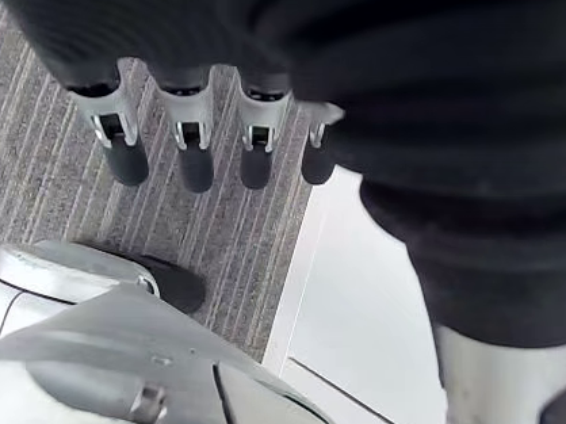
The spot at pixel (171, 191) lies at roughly 56.5 cm from the camera.
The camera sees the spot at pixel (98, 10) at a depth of 7.6 cm.
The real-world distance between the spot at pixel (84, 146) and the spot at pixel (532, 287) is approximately 56.9 cm.
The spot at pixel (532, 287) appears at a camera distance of 6.0 cm.
